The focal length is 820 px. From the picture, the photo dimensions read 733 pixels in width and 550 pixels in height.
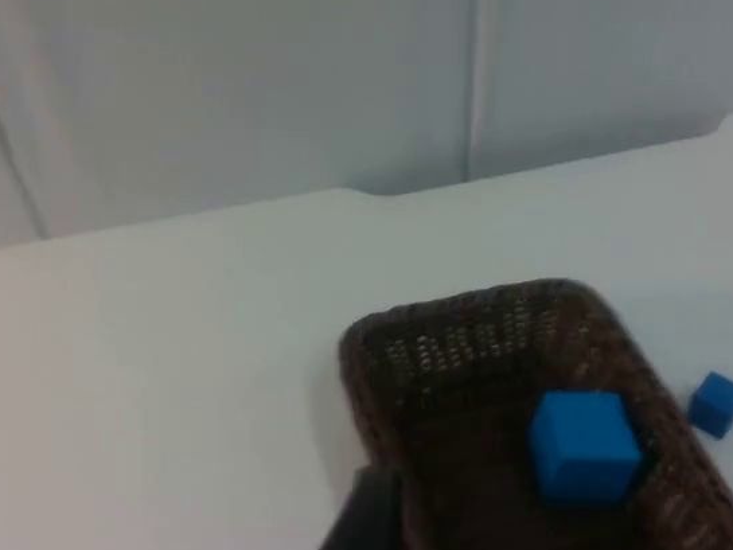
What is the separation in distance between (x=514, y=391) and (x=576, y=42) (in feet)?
1.118

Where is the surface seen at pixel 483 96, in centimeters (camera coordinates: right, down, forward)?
(10.7, -16.4, 76.1)

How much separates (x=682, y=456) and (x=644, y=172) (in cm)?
38.1

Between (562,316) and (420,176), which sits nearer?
(562,316)

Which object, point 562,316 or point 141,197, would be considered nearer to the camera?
point 562,316

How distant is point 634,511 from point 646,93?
45.7cm

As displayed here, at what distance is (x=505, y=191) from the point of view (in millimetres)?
777

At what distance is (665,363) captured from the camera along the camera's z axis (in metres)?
0.618

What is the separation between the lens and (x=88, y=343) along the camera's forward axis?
25.58 inches

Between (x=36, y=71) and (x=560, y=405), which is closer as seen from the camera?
(x=560, y=405)

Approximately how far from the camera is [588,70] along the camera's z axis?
77.4cm

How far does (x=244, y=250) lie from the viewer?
724 mm

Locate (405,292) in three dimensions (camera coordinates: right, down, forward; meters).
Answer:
(0.032, 0.014, 0.681)

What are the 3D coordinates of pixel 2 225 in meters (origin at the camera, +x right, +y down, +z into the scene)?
(-0.312, -0.042, 0.720)

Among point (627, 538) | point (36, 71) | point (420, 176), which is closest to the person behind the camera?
point (627, 538)

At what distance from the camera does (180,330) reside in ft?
2.154

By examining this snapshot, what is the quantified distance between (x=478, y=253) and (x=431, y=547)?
30.6 centimetres

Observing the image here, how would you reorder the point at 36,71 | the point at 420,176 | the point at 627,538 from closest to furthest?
the point at 627,538 < the point at 36,71 < the point at 420,176

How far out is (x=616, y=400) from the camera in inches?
20.24

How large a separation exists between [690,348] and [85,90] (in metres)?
0.507

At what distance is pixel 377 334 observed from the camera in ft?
1.849

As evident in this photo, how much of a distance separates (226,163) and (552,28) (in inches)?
12.16

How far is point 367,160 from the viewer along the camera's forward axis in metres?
0.777
